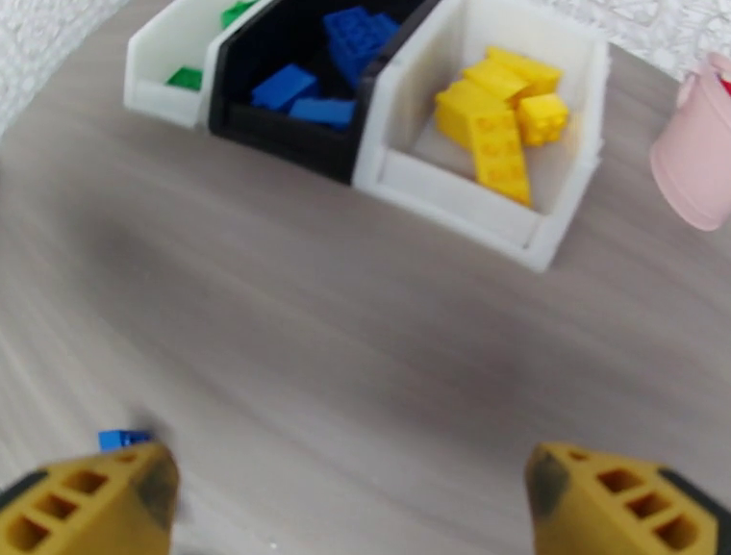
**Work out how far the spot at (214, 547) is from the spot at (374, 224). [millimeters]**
229 mm

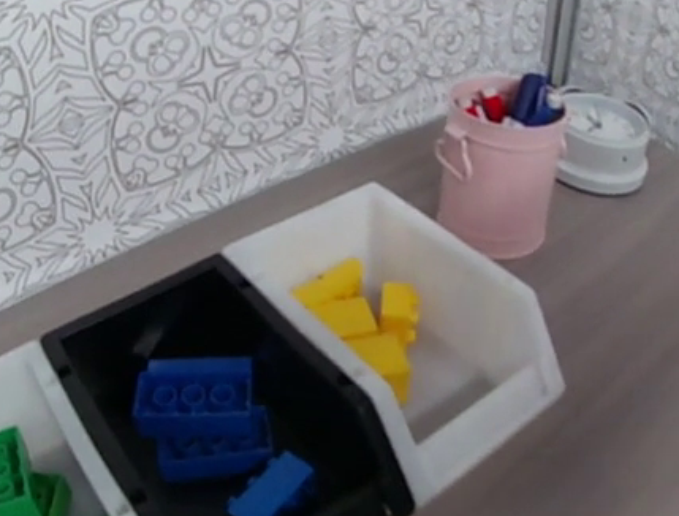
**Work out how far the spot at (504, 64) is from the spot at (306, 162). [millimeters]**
298 mm

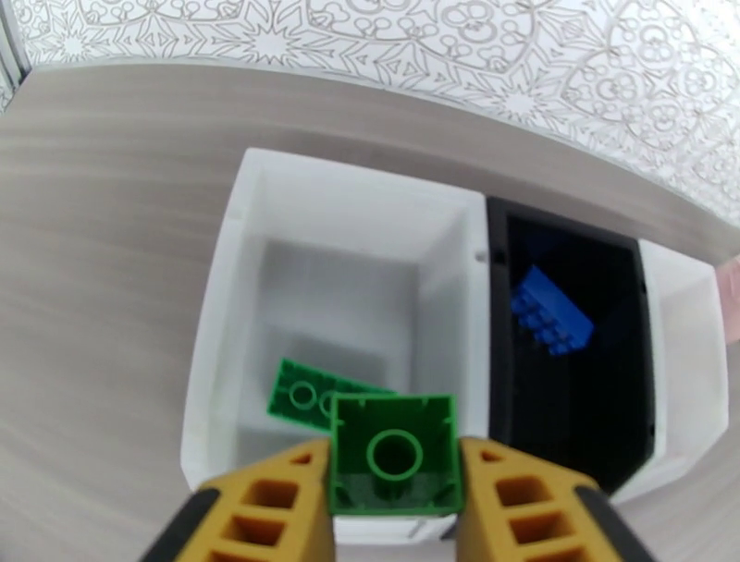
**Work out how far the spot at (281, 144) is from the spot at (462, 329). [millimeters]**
184 mm

